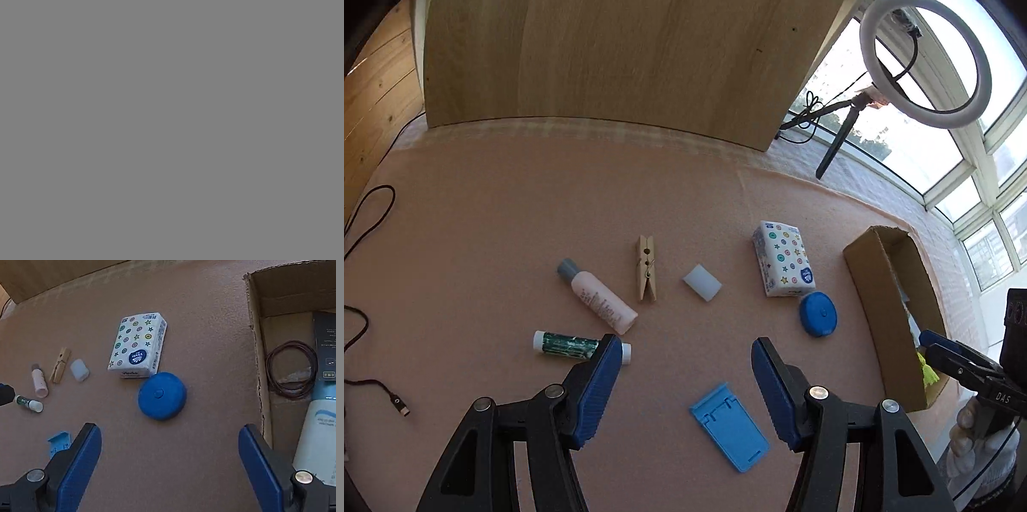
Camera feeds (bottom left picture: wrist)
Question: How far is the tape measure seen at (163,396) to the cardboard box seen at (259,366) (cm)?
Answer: 10.8

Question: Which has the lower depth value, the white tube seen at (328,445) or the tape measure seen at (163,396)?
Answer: white tube

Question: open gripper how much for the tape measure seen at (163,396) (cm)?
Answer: 5.0

